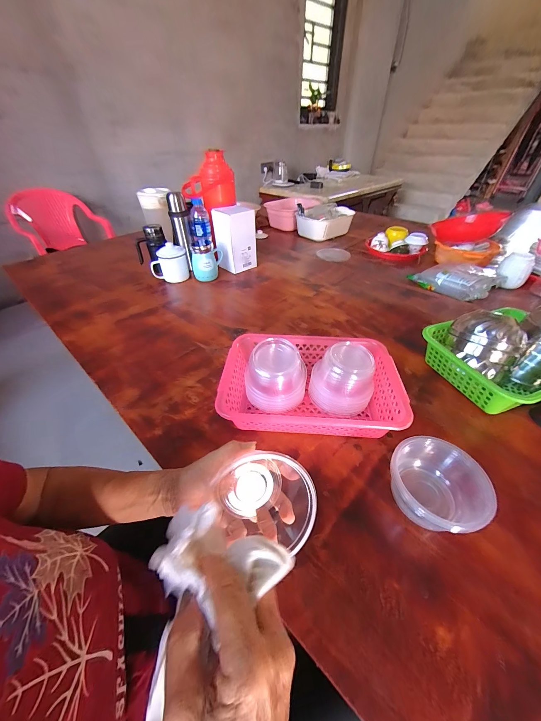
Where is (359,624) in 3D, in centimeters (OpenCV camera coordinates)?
(9.6, 28.5, 28.1)

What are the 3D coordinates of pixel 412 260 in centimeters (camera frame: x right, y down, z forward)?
(59.9, -42.3, 110.1)

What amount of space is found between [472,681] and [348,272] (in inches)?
38.54

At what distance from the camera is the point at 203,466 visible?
28.9 cm

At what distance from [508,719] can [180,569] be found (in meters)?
0.336

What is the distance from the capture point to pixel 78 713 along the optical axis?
181 millimetres

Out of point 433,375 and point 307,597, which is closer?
point 307,597

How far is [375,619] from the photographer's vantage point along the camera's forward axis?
0.936ft

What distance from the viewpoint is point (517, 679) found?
25.3cm

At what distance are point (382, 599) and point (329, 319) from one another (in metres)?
0.586

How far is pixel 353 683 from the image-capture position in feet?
0.825

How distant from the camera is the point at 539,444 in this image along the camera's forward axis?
448 millimetres

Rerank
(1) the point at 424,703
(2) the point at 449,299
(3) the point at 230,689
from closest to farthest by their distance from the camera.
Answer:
(3) the point at 230,689 → (1) the point at 424,703 → (2) the point at 449,299

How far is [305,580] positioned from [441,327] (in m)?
0.540

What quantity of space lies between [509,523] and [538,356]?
344mm

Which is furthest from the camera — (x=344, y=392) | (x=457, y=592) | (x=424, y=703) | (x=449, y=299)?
(x=449, y=299)

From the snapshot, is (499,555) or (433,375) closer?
(499,555)

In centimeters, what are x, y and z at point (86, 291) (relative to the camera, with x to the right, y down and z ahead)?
(-64.2, -23.9, 90.7)

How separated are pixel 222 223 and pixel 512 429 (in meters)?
0.942

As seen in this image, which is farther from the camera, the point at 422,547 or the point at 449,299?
the point at 449,299

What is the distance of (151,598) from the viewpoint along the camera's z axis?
0.334 m

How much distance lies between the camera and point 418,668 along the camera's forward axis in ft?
0.849

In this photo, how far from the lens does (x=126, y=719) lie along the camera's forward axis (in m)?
0.245
